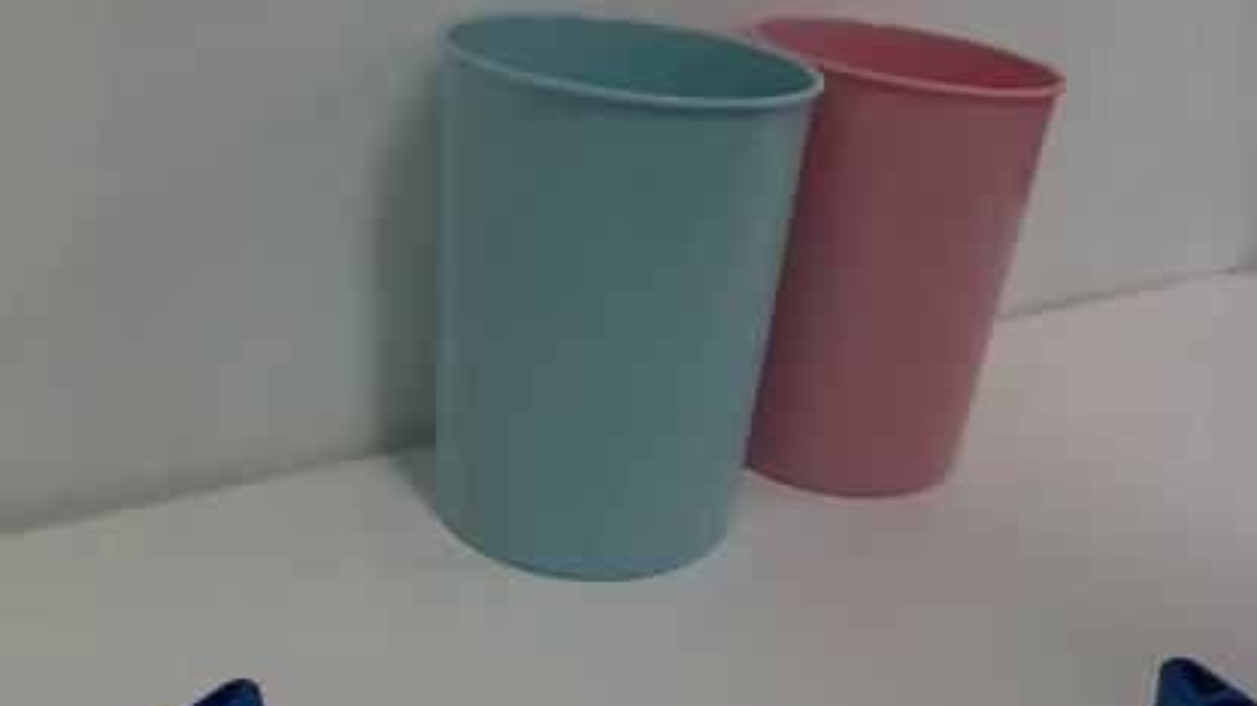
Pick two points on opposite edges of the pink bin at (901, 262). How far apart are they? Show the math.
Real size ≈ 26.5 cm
Edge pixels: (886, 496), (910, 30)
Size in the image = √((910 - 886)² + (496 - 30)²) = 467 px
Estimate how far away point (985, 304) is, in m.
0.620
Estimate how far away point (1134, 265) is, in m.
0.981
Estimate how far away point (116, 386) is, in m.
0.521
